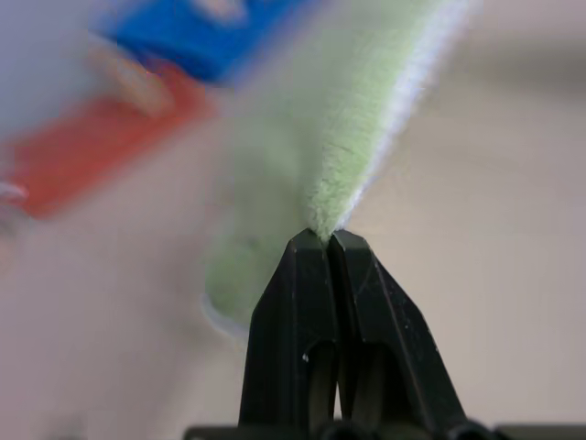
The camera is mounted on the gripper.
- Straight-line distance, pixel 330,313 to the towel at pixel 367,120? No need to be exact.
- 6 cm
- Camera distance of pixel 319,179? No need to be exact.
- 9 cm
